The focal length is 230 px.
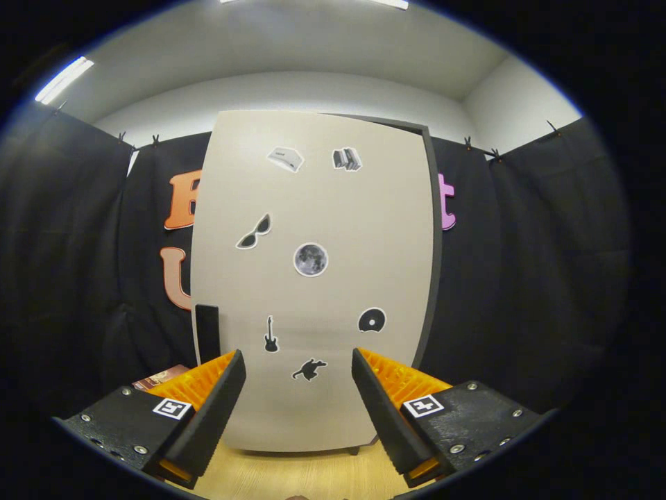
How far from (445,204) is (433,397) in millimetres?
944

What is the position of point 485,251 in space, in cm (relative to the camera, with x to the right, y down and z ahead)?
(67.4, -0.3, 83.6)

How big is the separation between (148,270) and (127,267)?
155 mm

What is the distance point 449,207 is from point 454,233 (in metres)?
0.124

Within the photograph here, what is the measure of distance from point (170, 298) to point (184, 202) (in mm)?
482

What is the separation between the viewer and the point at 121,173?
0.770 m

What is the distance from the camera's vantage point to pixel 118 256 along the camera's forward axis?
0.767 m

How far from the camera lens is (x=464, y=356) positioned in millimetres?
813

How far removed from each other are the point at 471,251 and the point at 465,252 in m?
0.031

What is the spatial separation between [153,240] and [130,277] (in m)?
0.261

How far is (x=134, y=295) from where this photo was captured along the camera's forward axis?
2.489 ft

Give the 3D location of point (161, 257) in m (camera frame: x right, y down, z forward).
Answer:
(-0.736, 0.029, 0.785)

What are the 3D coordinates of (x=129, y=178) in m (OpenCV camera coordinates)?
(-1.094, -0.481, 0.813)

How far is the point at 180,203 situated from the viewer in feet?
2.581

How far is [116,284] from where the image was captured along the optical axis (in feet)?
2.360

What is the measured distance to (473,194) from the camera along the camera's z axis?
0.855m

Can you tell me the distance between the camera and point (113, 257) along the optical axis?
0.724 metres

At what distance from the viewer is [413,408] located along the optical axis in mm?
64
